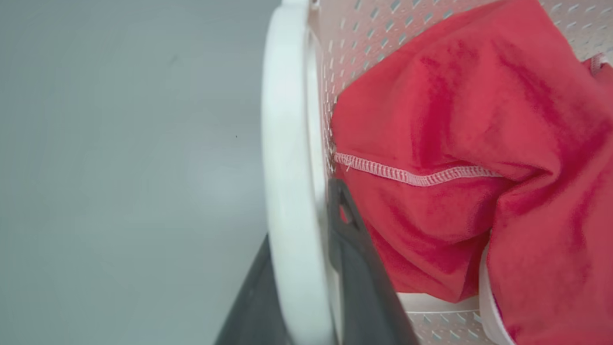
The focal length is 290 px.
### the depth at point (196, 41)? Tell me briefly.
About 11.5 inches from the camera.

### From where this photo was taken, how far away is point (67, 93)? Answer in a sentence.
I'd say 11.1 inches.

### Any idea how far point (517, 284) is from point (456, 40)? Tell me briefly.
Best guess: 5.2 inches.

